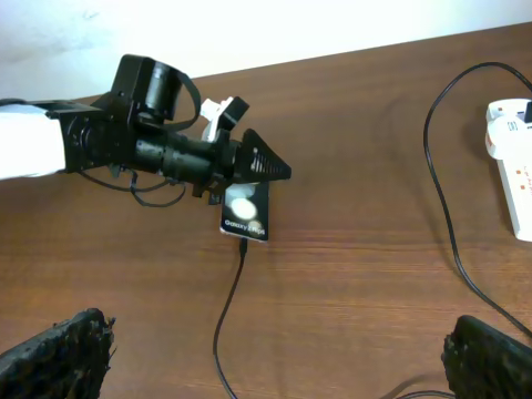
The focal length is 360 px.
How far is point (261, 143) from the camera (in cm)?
43.6
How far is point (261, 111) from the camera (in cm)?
66.2
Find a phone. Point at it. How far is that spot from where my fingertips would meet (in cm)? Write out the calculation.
Where the fingertips would meet: pixel (280, 330), depth ≈ 9.5 cm
Phone: pixel (246, 197), depth ≈ 50.2 cm
Ahead = object depth − fingertip depth = 50.2 − 9.5 = 40.7 cm
Right of the fingertips ≈ -4.8 cm
Down from the fingertips ≈ -3.6 cm
Straight-line distance = √(ahead² + right² + down²) = √(40.7² + (-4.8)² + (-3.6)²) = 41.1 cm
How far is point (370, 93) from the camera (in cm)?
61.3
